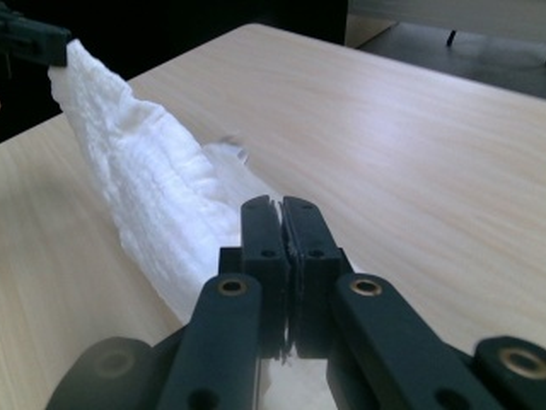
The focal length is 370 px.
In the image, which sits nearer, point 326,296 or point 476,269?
point 326,296

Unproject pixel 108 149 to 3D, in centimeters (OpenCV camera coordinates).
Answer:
(-10.7, -3.6, 23.3)

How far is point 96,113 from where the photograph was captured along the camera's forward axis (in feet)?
0.79

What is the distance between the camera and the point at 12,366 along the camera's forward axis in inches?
10.05

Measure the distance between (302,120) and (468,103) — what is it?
0.555ft

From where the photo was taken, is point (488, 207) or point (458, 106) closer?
point (488, 207)

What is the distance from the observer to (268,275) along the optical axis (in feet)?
0.25

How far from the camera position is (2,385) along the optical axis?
24.6 centimetres

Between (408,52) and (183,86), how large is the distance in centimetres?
172.2

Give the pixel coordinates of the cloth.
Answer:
(140, 195)

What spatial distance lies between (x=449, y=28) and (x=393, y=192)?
1468mm

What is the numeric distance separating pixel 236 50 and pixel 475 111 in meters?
0.37

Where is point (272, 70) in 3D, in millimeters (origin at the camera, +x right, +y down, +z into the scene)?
(-2, -187, 518)

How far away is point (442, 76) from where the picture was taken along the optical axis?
440mm

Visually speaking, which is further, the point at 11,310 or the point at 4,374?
the point at 11,310

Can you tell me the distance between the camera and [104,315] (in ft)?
0.90

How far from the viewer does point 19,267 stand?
325mm

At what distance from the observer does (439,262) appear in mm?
271
